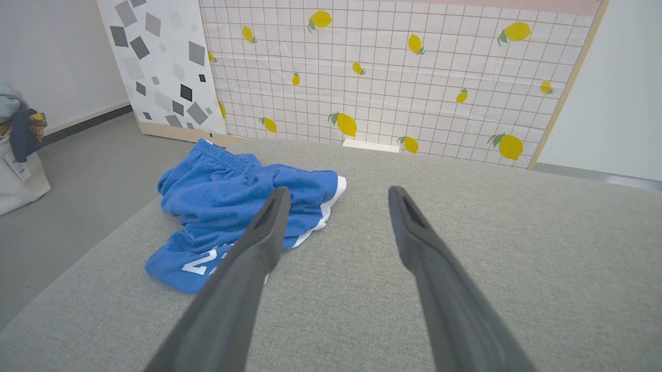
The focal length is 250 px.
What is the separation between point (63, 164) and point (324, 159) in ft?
4.691

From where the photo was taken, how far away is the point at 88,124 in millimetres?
1440

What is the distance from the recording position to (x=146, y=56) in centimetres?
107.5

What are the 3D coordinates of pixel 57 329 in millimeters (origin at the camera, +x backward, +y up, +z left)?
(-213, -142, 249)

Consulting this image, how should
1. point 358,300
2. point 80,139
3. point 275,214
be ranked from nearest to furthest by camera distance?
point 275,214 → point 358,300 → point 80,139

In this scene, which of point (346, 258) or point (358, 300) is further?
point (346, 258)

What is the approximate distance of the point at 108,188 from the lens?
0.986 meters

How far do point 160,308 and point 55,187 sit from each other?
1.247m

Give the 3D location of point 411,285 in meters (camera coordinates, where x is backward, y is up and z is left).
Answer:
(-0.235, -0.103, -0.078)

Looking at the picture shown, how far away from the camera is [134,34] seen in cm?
103.6

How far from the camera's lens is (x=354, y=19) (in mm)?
799

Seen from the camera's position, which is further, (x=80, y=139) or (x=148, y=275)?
(x=80, y=139)

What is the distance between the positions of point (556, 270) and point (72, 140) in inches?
79.19

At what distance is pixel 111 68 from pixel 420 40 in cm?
175.3

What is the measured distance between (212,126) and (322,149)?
2.944 feet

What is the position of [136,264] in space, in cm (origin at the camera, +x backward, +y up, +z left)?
(-26.5, -9.5, 20.8)

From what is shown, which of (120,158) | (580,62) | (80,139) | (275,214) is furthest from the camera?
(80,139)

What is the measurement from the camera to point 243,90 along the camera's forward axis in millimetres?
1037

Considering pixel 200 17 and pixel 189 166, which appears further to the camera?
pixel 200 17

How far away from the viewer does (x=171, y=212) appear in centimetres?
27.9

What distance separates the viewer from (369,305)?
0.222 m

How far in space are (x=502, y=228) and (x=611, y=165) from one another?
1153 millimetres

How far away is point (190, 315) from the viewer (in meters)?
0.057
